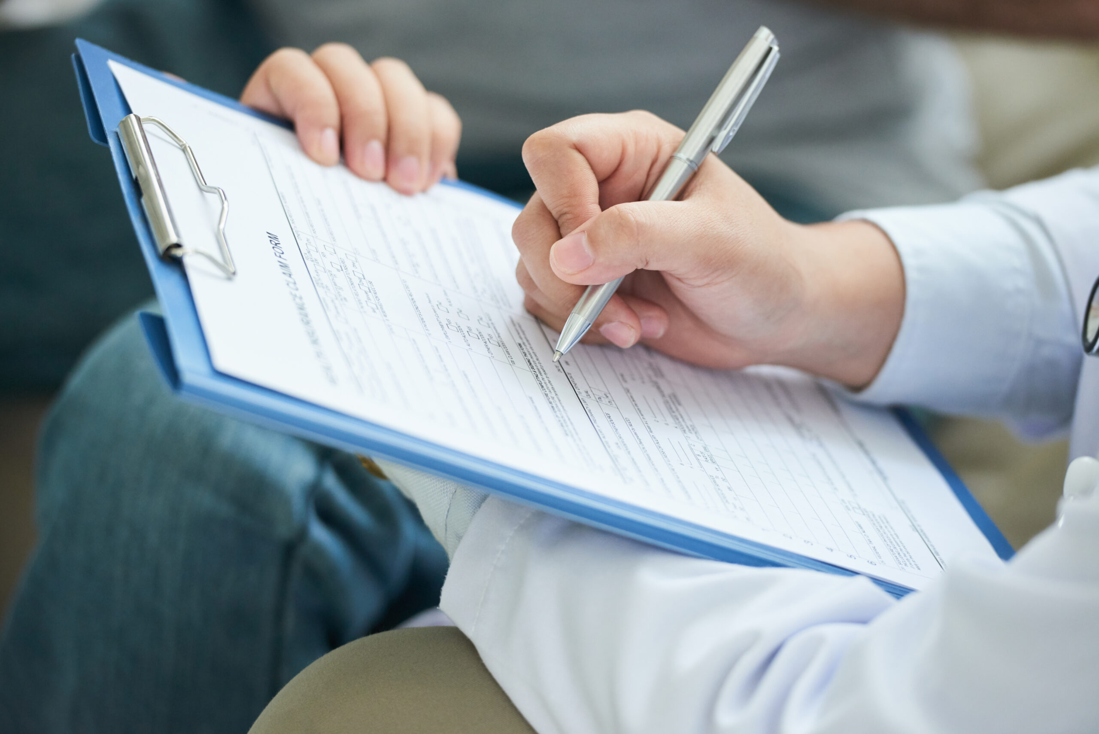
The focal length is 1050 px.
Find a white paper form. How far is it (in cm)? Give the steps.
Pixel: (495, 367)
Edges: (112, 64), (989, 552)
Size in pixels = sqrt((989 - 112)**2 + (552 - 64)**2) = 1004 px
True size ~ 31.6 cm
Depth = focal length * true size / size in pixels = 1050 * 31.6 / 1004 = 33.0 cm
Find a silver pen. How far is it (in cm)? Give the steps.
Pixel: (691, 157)
Edges: (553, 358), (774, 35)
Size in pixels = sqrt((774 - 553)**2 + (358 - 35)**2) = 391 px
True size ~ 13.2 cm
Depth = focal length * true size / size in pixels = 1050 * 13.2 / 391 = 35.4 cm
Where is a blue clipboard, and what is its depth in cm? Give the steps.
Pixel: (383, 442)
Edges: (92, 138), (903, 593)
Size in pixels = sqrt((903 - 92)**2 + (593 - 138)**2) = 930 px
True size ~ 24.1 cm
Depth = focal length * true size / size in pixels = 1050 * 24.1 / 930 = 27.2 cm
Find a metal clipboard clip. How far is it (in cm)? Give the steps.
Pixel: (161, 197)
Edges: (124, 117), (229, 277)
Size in pixels = sqrt((229 - 124)**2 + (277 - 117)**2) = 191 px
True size ~ 5.4 cm
Depth = focal length * true size / size in pixels = 1050 * 5.4 / 191 = 29.7 cm
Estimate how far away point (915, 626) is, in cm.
26.7
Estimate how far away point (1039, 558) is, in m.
0.26
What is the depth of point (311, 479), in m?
0.40
